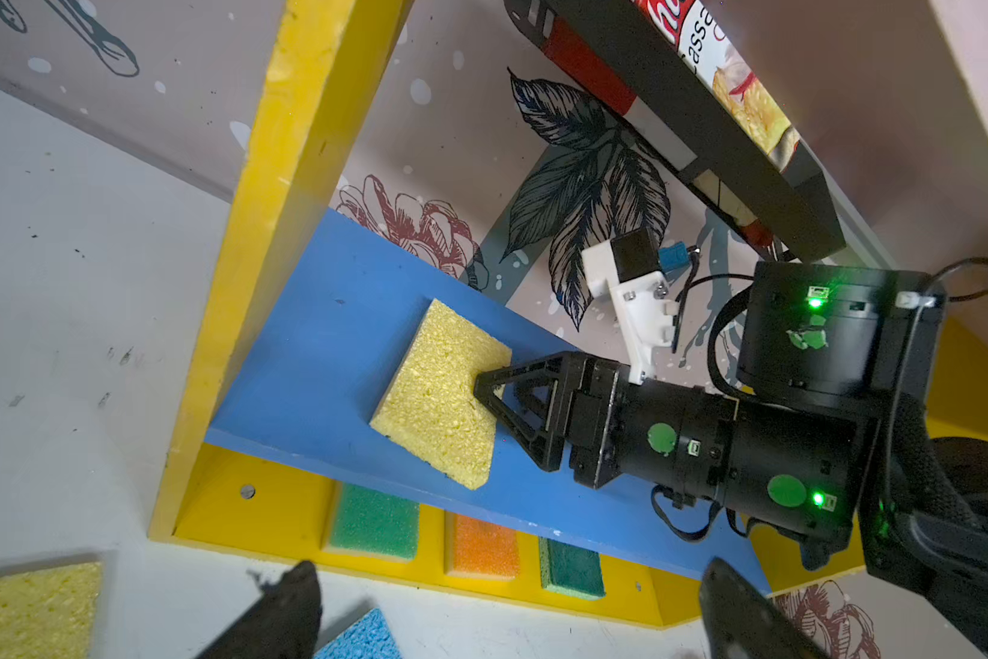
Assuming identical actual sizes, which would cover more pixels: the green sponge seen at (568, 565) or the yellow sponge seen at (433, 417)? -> the yellow sponge
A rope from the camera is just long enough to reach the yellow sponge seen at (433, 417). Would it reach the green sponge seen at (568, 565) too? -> no
